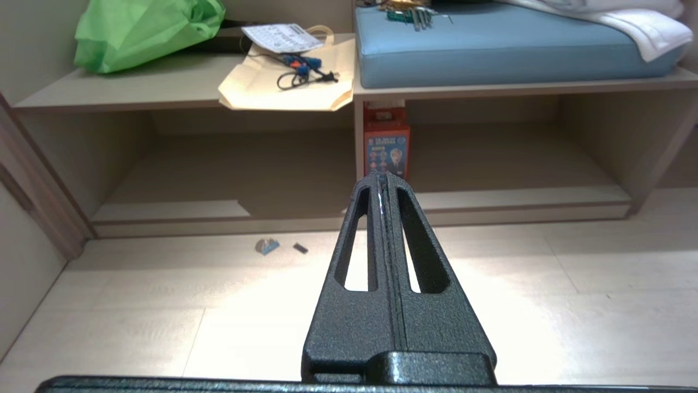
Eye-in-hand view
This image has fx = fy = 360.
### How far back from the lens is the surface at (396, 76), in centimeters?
78 centimeters.

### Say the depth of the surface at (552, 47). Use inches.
30 inches.

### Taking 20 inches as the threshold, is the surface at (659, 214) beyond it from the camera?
Yes.

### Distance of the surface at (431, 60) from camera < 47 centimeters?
No.

